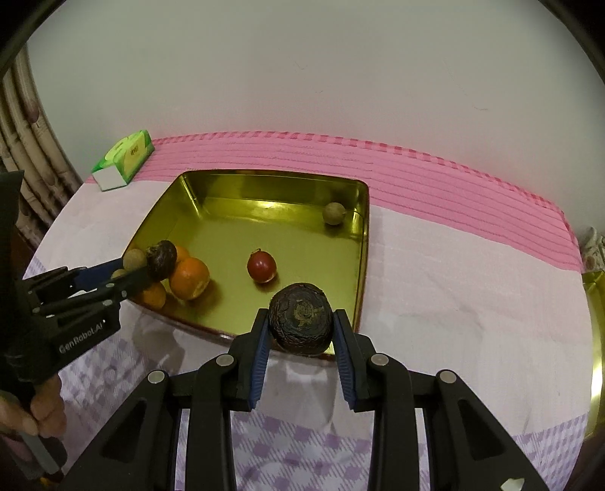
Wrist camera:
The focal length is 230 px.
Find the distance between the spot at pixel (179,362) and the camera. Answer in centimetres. Somewhere near 18.1cm.
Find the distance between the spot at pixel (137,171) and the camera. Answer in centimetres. Somewhere near 38.2cm.
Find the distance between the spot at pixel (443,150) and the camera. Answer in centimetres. Somewhere near 31.4cm.
